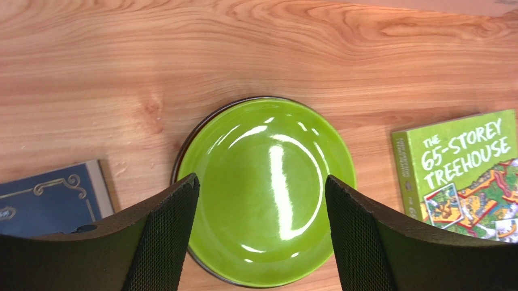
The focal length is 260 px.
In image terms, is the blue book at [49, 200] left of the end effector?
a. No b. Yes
b
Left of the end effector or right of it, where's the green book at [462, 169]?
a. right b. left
a
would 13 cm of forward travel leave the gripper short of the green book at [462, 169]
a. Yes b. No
b
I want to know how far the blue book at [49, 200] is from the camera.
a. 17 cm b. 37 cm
a
